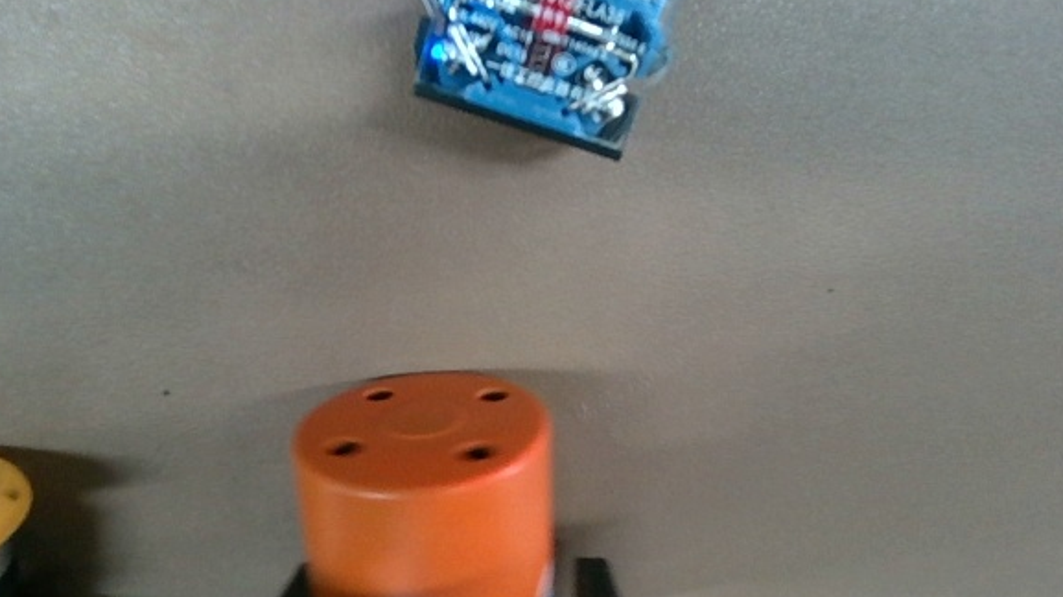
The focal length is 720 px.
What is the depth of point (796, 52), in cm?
12.8
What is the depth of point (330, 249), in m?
0.137
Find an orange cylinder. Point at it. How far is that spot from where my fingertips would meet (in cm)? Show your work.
Where the fingertips would meet: at (456, 596), depth ≈ 16.4 cm
Orange cylinder: at (424, 470), depth ≈ 11.0 cm
Ahead = object depth − fingertip depth = 11.0 − 16.4 = -5.4 cm
Right of the fingertips ≈ -0.2 cm
Down from the fingertips ≈ -4.0 cm
Total distance = √(ahead² + right² + down²) = √((-5.4)² + (-0.2)² + (-4.0)²) = 6.7 cm
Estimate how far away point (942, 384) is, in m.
0.153
